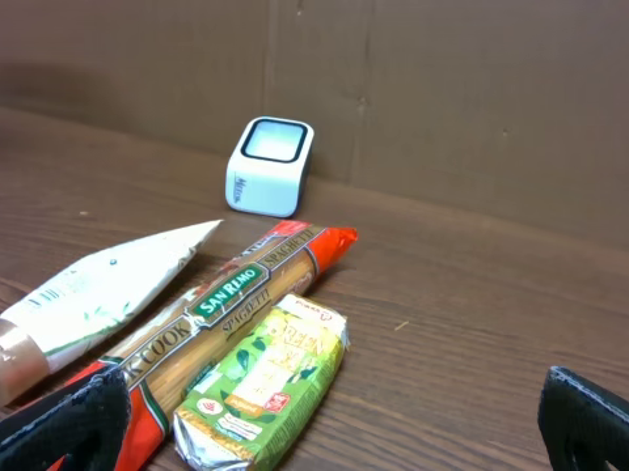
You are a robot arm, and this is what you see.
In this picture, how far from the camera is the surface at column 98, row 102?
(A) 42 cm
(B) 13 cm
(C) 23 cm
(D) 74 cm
D
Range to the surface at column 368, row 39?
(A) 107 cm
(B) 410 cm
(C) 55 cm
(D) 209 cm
C
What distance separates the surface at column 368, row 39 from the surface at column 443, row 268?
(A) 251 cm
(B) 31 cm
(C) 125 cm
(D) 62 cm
B
